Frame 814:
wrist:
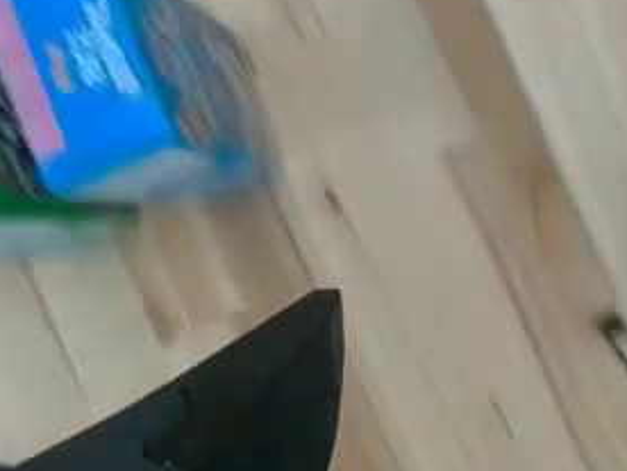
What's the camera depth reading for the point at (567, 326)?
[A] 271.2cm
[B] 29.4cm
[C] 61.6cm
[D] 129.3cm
B
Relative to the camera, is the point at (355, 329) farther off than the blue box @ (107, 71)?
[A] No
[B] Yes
B
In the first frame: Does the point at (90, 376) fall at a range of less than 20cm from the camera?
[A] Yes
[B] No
B
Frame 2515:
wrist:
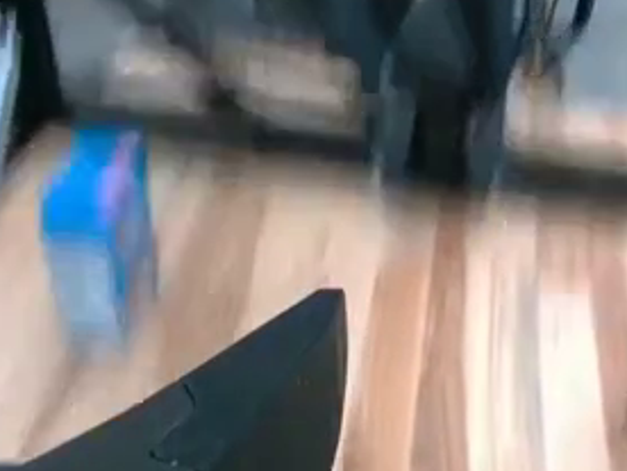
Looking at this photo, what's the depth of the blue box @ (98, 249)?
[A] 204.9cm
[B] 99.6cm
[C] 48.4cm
C
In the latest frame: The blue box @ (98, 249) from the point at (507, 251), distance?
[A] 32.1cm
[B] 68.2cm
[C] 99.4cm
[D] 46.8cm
A
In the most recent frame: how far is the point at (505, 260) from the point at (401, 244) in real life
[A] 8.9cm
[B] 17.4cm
A
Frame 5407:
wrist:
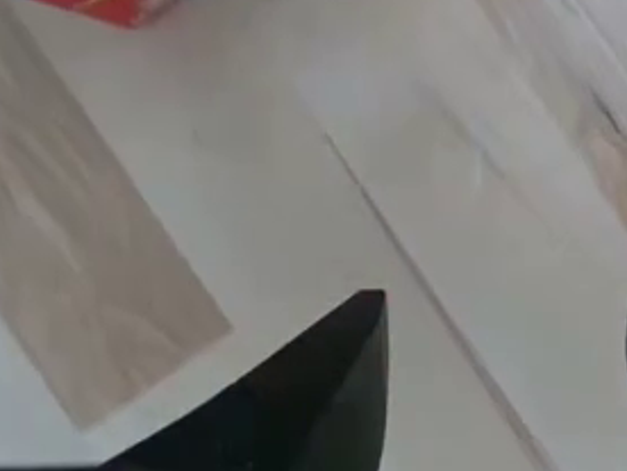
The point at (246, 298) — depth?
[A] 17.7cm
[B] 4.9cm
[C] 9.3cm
A
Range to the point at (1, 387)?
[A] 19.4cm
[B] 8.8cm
A
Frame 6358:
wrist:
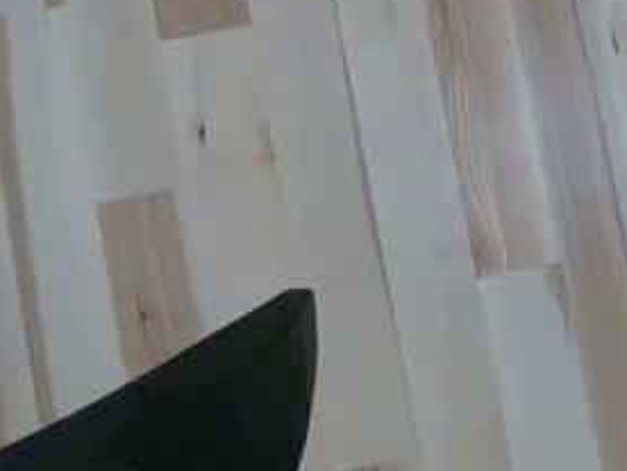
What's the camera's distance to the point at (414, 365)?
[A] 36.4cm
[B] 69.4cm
A
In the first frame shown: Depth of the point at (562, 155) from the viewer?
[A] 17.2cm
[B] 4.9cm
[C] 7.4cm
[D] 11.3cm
A
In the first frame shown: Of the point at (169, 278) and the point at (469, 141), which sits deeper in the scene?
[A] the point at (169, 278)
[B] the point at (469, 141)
A
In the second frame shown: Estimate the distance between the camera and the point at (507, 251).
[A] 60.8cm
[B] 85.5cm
A
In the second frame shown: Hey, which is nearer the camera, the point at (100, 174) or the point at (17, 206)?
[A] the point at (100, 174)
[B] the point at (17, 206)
A
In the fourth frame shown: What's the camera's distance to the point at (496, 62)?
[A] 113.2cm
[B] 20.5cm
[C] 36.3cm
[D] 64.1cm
C
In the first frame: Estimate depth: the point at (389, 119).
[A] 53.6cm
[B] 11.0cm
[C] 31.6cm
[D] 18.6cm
C
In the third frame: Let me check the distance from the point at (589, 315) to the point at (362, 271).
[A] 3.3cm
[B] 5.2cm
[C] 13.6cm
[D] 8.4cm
B
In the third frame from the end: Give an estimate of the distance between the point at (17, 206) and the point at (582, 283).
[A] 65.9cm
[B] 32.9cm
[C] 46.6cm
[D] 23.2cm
C
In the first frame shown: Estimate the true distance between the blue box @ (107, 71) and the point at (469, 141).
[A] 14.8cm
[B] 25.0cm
A
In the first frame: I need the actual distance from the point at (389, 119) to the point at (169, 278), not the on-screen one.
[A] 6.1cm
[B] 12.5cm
B
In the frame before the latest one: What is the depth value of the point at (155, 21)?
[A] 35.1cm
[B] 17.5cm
B
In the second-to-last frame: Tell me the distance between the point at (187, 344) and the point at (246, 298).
1.8cm
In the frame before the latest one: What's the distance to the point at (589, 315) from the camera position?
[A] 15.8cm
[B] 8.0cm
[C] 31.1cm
A
